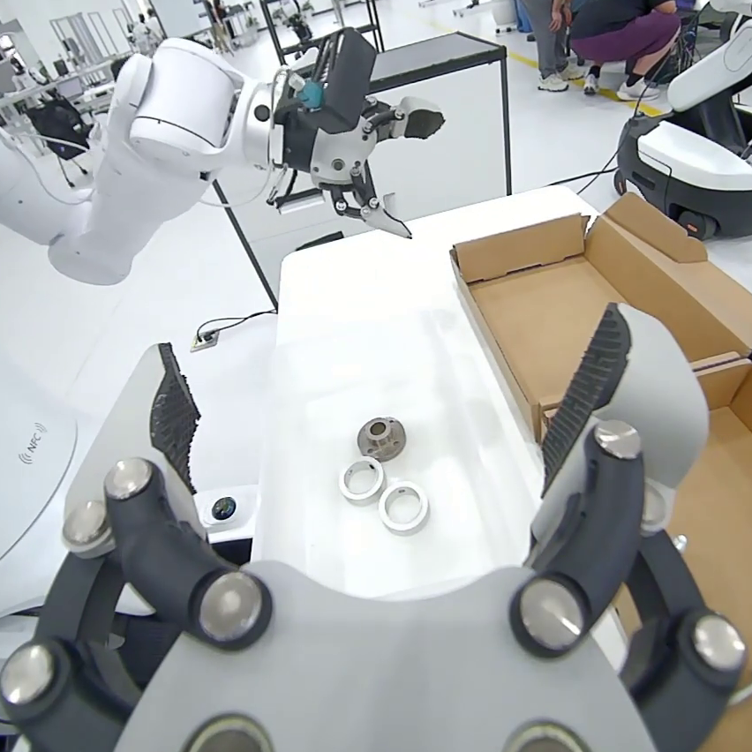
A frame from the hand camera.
Input: What is the distance between the camera and the flange @ (383, 438)?
Output: 18.4 inches.
Input: Determine the physical width of the flange @ (383, 438).
Output: 2.1 inches.
Input: Tell me the distance from the camera to the bolt @ (748, 688).
Output: 10.3 inches.
